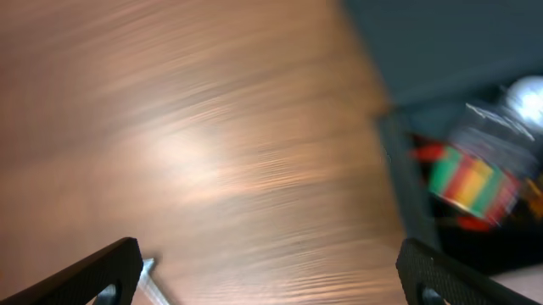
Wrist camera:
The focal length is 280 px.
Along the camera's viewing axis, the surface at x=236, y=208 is 35 centimetres out.
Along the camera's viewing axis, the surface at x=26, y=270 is 40 centimetres out.
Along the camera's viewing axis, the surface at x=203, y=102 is 35 centimetres out.
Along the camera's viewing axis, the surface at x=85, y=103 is 38 centimetres out.
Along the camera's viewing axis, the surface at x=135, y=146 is 37 centimetres out.
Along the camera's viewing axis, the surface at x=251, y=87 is 34 centimetres out.
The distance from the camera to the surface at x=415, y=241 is 9 centimetres.
